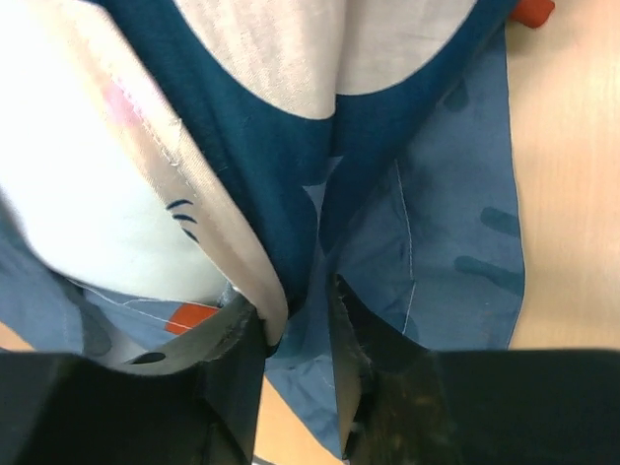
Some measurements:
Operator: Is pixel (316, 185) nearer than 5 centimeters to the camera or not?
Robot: Nope.
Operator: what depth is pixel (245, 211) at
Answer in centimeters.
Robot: 11.4 centimeters.
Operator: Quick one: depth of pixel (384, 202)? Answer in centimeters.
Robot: 17.9 centimeters.
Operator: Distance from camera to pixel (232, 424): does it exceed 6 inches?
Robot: Nope.
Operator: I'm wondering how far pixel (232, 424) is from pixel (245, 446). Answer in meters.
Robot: 0.019 meters.
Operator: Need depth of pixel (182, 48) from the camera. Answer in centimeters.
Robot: 9.3 centimeters.
